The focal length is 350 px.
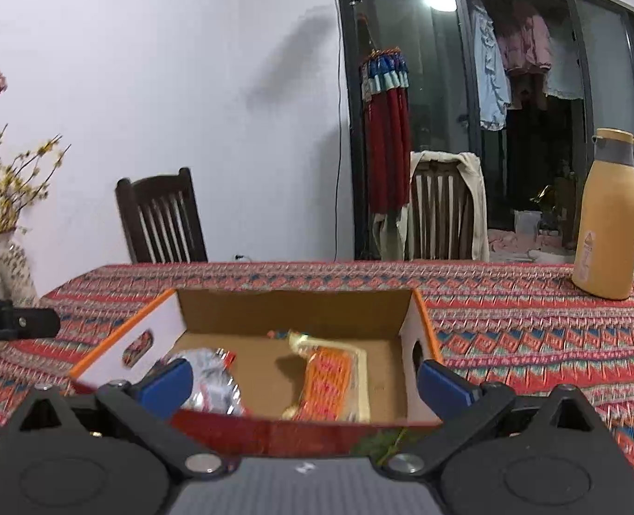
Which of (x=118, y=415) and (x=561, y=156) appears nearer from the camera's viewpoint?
(x=118, y=415)

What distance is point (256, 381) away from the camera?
354 mm

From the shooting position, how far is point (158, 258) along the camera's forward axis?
104.8 centimetres

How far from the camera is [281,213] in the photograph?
6.566ft

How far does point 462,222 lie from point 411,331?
136.9 cm

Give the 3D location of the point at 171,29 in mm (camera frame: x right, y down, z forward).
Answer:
(-564, -922, 1069)

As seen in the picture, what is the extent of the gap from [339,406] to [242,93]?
1.911 metres

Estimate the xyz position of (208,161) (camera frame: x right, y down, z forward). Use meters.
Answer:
(-0.486, -0.442, 1.472)

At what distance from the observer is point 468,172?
149.8cm

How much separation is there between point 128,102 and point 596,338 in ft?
4.215

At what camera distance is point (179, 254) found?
3.831ft

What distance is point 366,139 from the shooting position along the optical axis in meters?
1.544

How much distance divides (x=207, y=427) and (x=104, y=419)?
0.557ft

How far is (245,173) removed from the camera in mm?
1895

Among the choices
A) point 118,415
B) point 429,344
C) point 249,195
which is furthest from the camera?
point 249,195

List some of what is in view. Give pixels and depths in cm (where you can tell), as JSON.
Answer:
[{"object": "silver bag", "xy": [213, 384], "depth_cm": 29.8}, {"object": "yellow thermos", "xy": [610, 215]}, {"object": "orange snack packet", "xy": [336, 384], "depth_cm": 31.8}, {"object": "green leaf", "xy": [382, 445], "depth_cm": 20.3}]

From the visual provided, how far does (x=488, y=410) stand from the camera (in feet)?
0.230

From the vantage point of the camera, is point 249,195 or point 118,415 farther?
point 249,195
